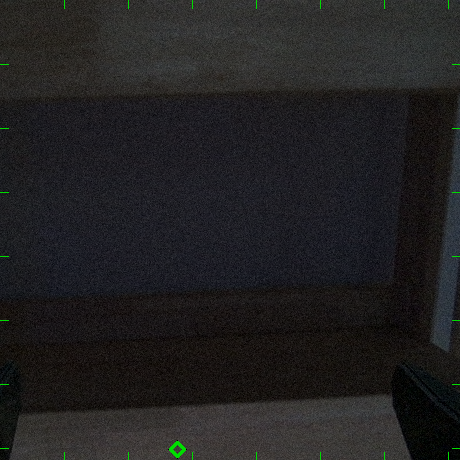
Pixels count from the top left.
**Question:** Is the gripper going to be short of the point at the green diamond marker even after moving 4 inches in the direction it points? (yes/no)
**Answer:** yes

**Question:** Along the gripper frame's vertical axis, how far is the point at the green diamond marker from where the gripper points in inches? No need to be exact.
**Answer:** 9 inches down

